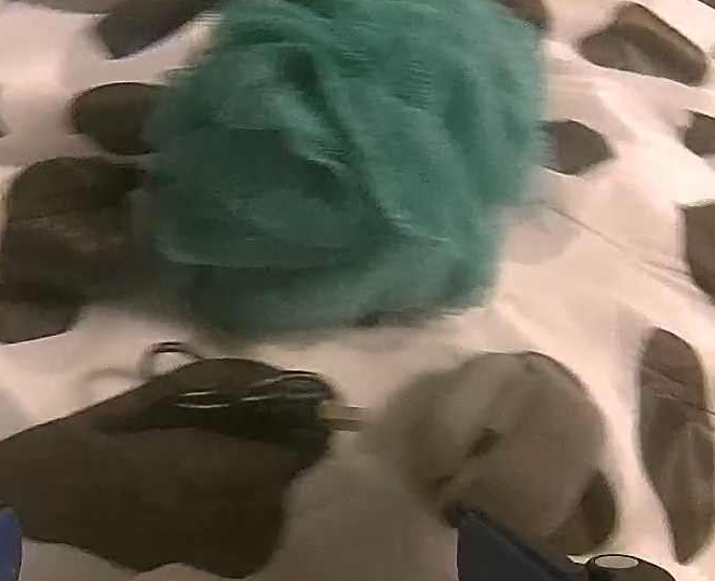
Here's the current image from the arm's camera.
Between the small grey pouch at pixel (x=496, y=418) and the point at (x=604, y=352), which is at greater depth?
The point at (x=604, y=352).

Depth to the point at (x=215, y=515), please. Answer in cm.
Roughly 20.7 cm.

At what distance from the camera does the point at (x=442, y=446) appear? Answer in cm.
Roughly 22.7 cm.

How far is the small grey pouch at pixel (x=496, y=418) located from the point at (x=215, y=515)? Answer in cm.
Roughly 8.4 cm.

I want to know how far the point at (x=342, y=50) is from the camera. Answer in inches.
Roughly 7.9 in.

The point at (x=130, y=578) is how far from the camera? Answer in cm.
Roughly 18.7 cm.

